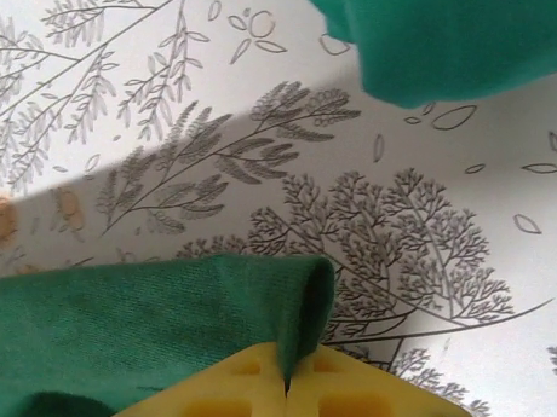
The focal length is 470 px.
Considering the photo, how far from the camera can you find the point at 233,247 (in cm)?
15.6

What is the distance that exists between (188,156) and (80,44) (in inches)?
2.49

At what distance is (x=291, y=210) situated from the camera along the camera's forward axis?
144 mm

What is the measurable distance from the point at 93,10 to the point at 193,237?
0.09 m

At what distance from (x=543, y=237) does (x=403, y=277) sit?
37mm

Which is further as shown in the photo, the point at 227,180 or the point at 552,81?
the point at 227,180

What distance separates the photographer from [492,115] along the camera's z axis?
0.379ft

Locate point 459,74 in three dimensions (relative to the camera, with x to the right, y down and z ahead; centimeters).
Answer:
(3.0, -2.2, 7.7)

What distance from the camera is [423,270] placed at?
5.10 inches

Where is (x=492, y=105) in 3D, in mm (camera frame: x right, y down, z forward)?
(53, -25, 115)

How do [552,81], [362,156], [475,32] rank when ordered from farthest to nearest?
[362,156] > [552,81] > [475,32]

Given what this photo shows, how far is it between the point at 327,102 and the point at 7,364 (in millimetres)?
168

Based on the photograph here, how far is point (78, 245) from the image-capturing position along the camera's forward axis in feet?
0.62

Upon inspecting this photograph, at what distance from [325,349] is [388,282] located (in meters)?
0.05

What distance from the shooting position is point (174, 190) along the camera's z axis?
16.3cm

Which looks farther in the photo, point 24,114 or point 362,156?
point 24,114

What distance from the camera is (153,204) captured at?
169 mm

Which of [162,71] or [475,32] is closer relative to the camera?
[475,32]

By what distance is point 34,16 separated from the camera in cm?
18.1

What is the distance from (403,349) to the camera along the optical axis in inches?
5.34

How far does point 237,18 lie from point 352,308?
9.4cm

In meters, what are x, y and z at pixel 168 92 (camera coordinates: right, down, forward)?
(-0.037, -0.039, 0.158)

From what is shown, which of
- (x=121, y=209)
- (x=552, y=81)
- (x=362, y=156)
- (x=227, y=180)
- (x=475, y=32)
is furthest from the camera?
(x=121, y=209)
